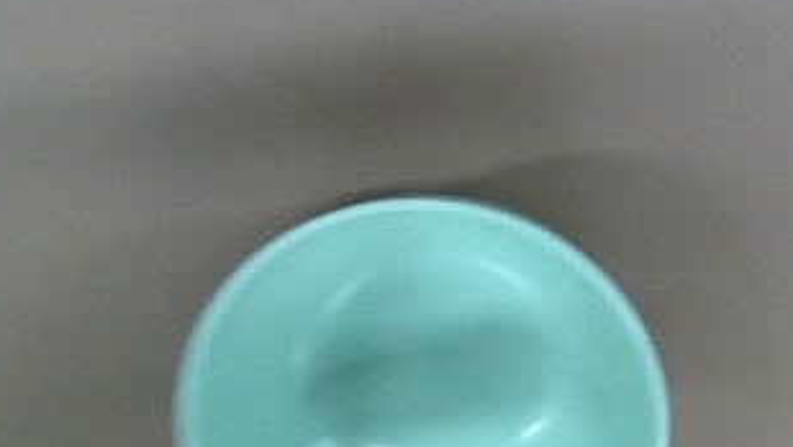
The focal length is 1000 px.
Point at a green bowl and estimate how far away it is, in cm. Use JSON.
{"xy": [424, 425], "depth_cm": 32.4}
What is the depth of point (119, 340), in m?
0.32
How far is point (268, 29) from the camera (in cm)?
30.0
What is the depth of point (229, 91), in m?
0.30
